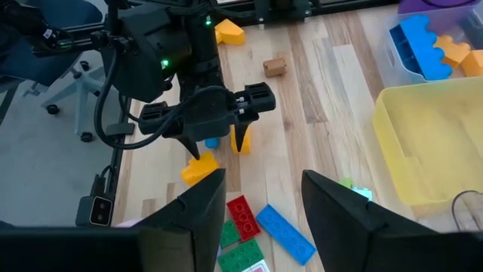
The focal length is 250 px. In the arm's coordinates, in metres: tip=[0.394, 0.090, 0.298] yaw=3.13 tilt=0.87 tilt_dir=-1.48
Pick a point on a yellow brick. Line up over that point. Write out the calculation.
Yellow brick: pixel (200, 168)
Spot straight below the gripper: (273, 243)
Error right in the picture ≈ -0.114 m
Error up in the picture ≈ 0.113 m
Picture right, in the arm's axes = (cos(yaw), sin(yaw)) = (cos(3.13), sin(3.13)) = (-1.000, 0.012)
Picture up, in the arm's axes = (-sin(yaw), cos(yaw)) = (-0.012, -1.000)
Move = error right × picture right + error up × picture up = -0.114 × (-1.000, 0.012) + 0.113 × (-0.012, -1.000) = (0.113, -0.114) m
New position = tip + move = (0.394, 0.090) + (0.113, -0.114) = (0.507, -0.024) m
Distance to move = √(0.113² + (-0.114)²) = 0.161 m
Lined up before moving (within 0.02 m)? 0.161 ≥ 0.02, so no
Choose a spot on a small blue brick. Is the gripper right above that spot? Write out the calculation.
Small blue brick: pixel (274, 223)
Spot straight below the gripper: (273, 243)
Error right in the picture ≈ 0.003 m
Error up in the picture ≈ 0.028 m
Picture right, in the arm's axes = (cos(yaw), sin(yaw)) = (cos(3.13), sin(3.13)) = (-1.000, 0.012)
Picture up, in the arm's axes = (-sin(yaw), cos(yaw)) = (-0.012, -1.000)
Move = error right × picture right + error up × picture up = 0.003 × (-1.000, 0.012) + 0.028 × (-0.012, -1.000) = (-0.003, -0.028) m
New position = tip + move = (0.394, 0.090) + (-0.003, -0.028) = (0.391, 0.062) m
Distance to move = √((-0.003)² + (-0.028)²) = 0.028 m
Lined up (within 0.02 m)? 0.028 ≥ 0.02, so no
